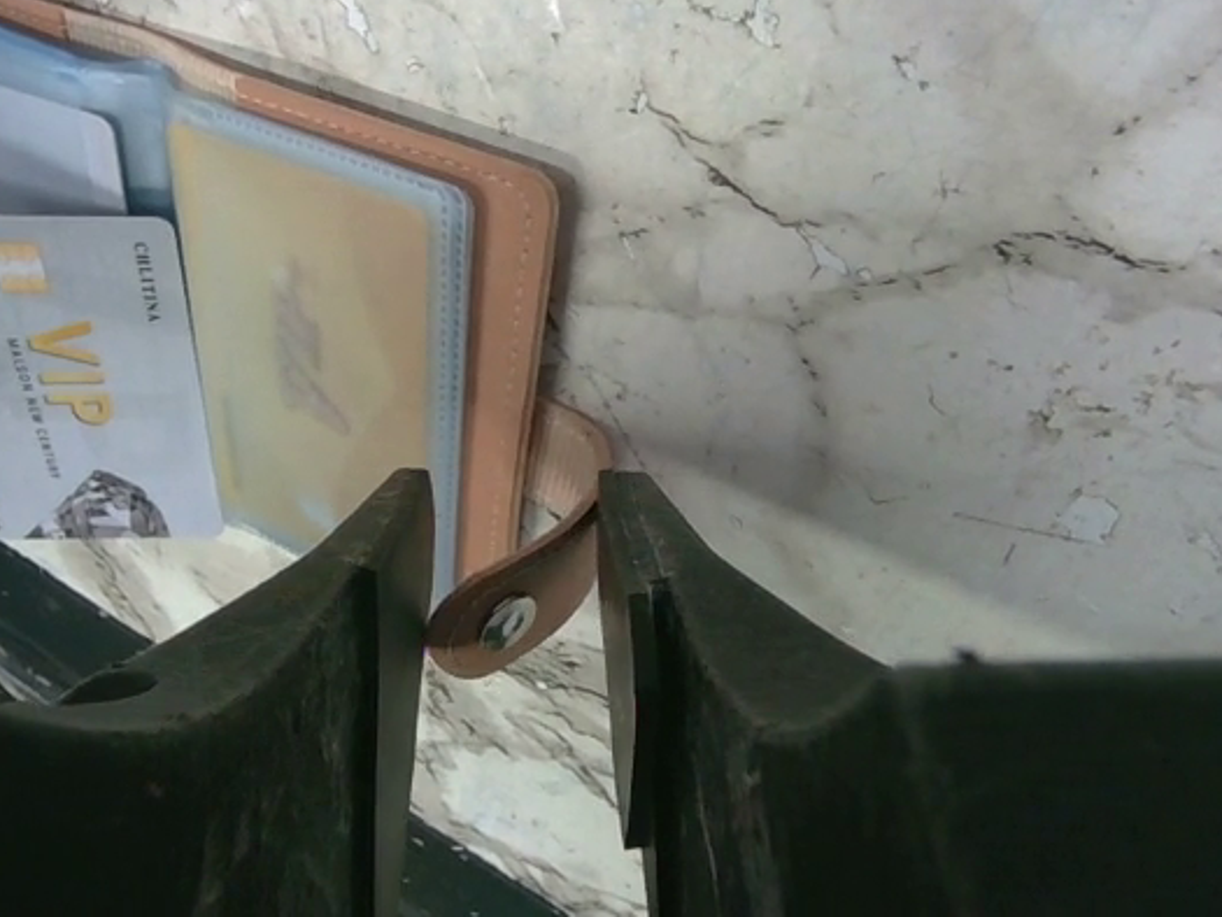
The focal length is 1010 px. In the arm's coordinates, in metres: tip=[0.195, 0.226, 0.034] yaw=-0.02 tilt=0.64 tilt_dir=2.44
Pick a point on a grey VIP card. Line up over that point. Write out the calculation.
Grey VIP card: at (45, 299)
Where the gripper would land: (588, 421)
Offset right in the picture: about -0.099 m
Offset up in the picture: about 0.010 m
Picture right, in the arm's axes = (cos(yaw), sin(yaw)) = (cos(-0.02), sin(-0.02)) = (1.000, -0.020)
Picture up, in the arm's axes = (-sin(yaw), cos(yaw)) = (0.020, 1.000)
Move = offset right * picture right + offset up * picture up = -0.099 * (1.000, -0.020) + 0.010 * (0.020, 1.000) = (-0.099, 0.012) m
Target = tip + move = (0.195, 0.226) + (-0.099, 0.012) = (0.096, 0.238) m
Length of the move = sqrt((-0.099)^2 + 0.012^2) = 0.100 m
Lined up already (within 0.02 m)? 0.100 >= 0.02, so no
